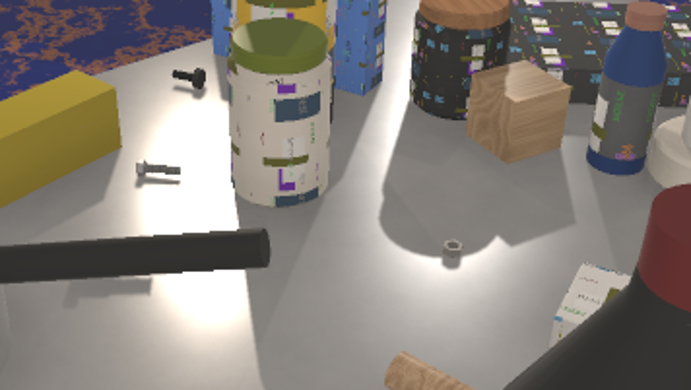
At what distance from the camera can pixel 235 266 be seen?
53.4 centimetres

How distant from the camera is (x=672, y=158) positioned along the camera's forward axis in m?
0.798

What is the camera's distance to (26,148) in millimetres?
762

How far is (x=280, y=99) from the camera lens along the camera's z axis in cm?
71.6

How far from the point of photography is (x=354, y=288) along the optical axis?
69.5 cm

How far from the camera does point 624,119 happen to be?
2.642ft

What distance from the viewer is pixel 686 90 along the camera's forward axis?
92.9cm

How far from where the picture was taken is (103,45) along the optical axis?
2467 mm
